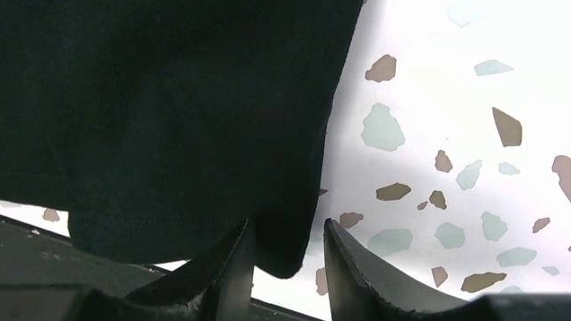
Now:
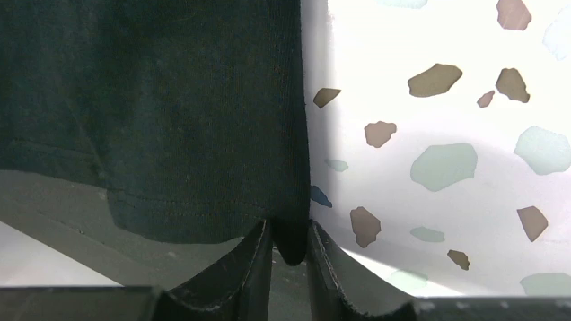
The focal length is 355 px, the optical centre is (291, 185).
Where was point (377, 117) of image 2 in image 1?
[351, 210]
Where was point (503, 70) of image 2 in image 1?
[434, 191]
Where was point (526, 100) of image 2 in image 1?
[444, 208]
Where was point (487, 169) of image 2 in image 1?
[417, 244]
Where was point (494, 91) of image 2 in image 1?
[427, 202]
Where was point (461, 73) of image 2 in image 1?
[410, 189]
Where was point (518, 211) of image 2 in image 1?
[432, 269]
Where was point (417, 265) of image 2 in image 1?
hidden
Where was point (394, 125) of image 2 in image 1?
[362, 215]
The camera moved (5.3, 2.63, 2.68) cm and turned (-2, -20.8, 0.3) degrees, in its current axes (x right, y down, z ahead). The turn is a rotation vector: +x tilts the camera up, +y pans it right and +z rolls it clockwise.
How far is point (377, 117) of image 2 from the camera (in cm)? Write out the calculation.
In image 1: (351, 210)
Lens distortion: small
Without the rotation = (351, 210) rotated by (2, 20.8, -0.3) degrees = (499, 199)
Disparity in x = 499 − 377 = 122 px
Pixels from centre = 499 − 291 = 208 px
Depth = (focal length × move right − pixels from centre × move ahead) / disparity = (355 × 5.3 − 208 × 2.68) / 122 = (1881.5 − 557.44) / 122 = 1324.06 / 122 = 10.9 cm
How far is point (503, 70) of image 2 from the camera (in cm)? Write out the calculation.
In image 1: (434, 191)
Lens distortion: small
Without the rotation = (434, 191) rotated by (2, 20.8, -0.3) degrees = (619, 177)
Disparity in x = 619 − 503 = 116 px
Pixels from centre = 619 − 291 = 328 px
Depth = (focal length × move right − pixels from centre × move ahead) / disparity = (355 × 5.3 − 328 × 2.68) / 116 = (1881.5 − 879.04) / 116 = 1002.46 / 116 = 8.6 cm
